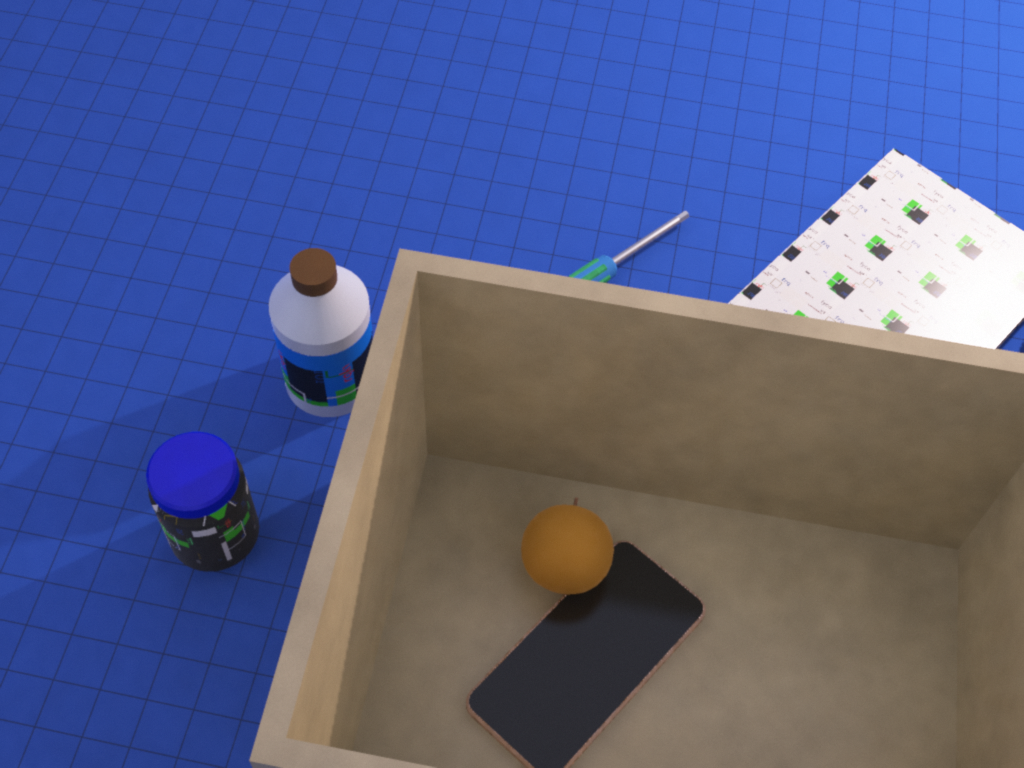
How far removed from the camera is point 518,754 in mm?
820

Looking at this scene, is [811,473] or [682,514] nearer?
[811,473]

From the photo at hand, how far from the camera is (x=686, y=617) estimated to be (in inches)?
34.26

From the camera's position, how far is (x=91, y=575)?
0.886 metres

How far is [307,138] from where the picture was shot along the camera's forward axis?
109.4 cm

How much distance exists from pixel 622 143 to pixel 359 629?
509mm

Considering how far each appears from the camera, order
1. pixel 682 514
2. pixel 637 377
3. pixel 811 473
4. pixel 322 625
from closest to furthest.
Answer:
pixel 322 625
pixel 637 377
pixel 811 473
pixel 682 514

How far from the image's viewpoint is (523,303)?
76.1 centimetres

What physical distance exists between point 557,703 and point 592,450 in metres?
0.168

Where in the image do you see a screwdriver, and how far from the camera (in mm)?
(608, 265), 1010 mm

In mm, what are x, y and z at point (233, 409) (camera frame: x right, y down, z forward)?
(-201, 18, 956)

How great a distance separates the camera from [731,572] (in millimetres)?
897

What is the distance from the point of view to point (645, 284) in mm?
1025

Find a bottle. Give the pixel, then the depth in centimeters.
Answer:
(321, 332), 87.2 centimeters

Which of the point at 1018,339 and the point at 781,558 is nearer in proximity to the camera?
the point at 781,558

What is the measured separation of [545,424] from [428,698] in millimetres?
191

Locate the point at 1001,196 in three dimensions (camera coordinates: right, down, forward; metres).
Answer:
(0.400, -0.153, 1.082)

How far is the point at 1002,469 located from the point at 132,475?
0.577 metres

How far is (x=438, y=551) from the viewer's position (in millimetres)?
899
